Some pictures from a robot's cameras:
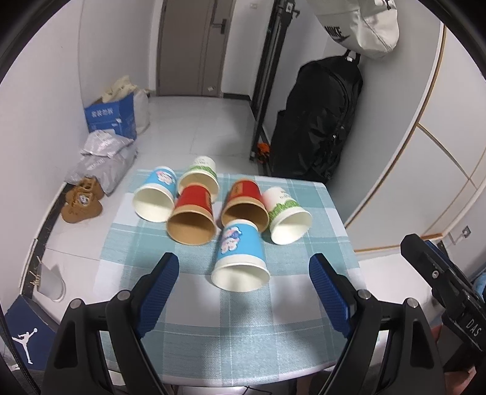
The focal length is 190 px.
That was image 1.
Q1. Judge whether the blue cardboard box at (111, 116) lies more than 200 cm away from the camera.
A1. no

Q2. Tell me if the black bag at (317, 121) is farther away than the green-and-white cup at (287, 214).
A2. yes

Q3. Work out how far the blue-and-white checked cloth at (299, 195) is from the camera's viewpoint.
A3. Close to 39.3 cm.

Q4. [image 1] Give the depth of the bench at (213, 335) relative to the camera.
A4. Looks like 18.0 cm.

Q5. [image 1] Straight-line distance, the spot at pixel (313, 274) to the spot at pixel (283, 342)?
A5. roughly 16.2 cm

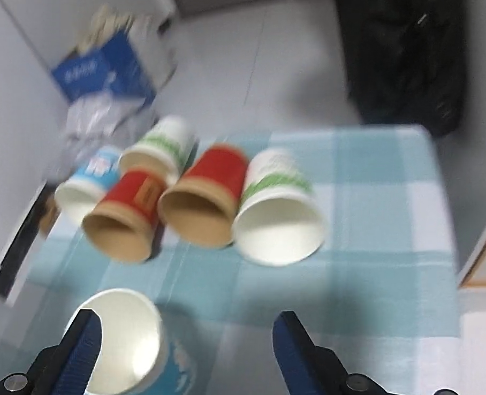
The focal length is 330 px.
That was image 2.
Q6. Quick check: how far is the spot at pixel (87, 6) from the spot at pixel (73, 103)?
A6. 65.3 cm or so.

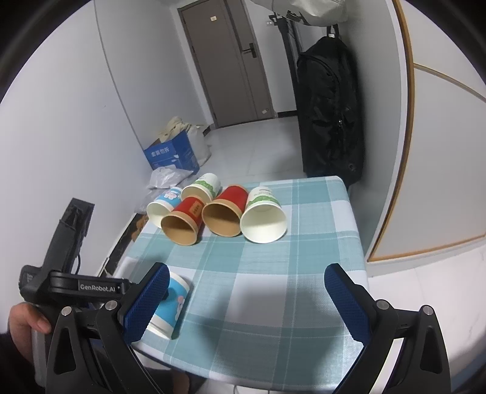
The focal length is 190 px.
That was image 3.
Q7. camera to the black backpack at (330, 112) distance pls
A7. 34.6 cm or so.

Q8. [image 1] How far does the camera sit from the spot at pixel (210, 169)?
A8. 32.1 cm or so.

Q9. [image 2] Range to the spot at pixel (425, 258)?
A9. The camera is 24.0 cm from the spot at pixel (425, 258).

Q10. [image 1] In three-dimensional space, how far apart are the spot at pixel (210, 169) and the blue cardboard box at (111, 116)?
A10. Looks like 101.8 cm.

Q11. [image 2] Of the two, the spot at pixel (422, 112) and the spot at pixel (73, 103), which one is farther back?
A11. The spot at pixel (73, 103), it's more distant.

